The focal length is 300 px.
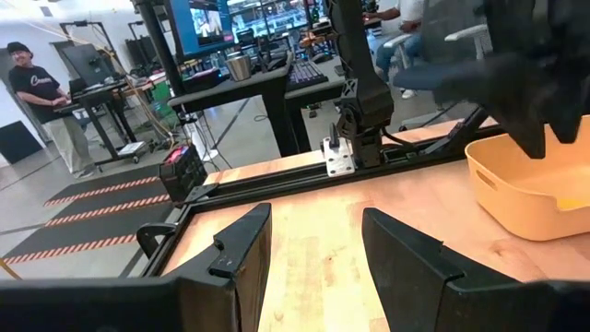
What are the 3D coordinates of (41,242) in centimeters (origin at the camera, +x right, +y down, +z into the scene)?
(-219.4, 62.5, 252.7)

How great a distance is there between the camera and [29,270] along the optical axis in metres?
2.166

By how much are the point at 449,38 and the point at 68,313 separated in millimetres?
2408

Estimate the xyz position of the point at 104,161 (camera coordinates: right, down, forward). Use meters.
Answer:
(-2.542, -0.094, 3.906)

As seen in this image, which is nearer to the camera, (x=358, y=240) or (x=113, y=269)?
(x=358, y=240)

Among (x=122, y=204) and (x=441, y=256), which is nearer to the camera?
(x=441, y=256)

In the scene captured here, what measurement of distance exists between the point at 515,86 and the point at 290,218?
365mm

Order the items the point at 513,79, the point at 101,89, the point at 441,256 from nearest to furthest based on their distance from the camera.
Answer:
the point at 441,256 → the point at 513,79 → the point at 101,89

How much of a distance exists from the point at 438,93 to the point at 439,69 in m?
2.214

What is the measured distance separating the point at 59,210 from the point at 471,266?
3.879 m

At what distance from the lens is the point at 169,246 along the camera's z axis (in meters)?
0.499

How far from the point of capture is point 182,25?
971 millimetres

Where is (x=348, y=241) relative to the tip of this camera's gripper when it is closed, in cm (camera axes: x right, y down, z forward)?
(6.1, 8.3, 31.2)

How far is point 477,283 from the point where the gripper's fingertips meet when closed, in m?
0.058

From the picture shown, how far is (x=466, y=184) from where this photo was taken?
0.466 metres

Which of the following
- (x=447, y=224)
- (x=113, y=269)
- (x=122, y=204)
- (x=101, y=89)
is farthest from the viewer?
(x=101, y=89)

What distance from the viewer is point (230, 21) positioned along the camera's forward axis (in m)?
1.462

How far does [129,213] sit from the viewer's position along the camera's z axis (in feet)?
8.444

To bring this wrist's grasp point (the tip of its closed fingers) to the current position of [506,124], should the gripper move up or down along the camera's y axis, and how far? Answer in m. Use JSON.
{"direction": "up", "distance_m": 0.059}

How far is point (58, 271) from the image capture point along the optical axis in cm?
205.3

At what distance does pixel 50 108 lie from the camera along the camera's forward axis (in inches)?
132.78

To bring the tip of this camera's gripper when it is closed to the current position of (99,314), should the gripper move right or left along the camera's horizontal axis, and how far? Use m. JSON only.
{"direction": "left", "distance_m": 0.034}

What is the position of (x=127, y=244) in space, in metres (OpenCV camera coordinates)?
(-1.217, 0.543, 2.124)

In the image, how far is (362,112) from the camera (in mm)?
475

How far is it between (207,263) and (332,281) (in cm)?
33.0

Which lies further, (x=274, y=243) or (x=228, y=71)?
(x=228, y=71)

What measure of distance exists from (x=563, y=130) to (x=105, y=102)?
4276 mm
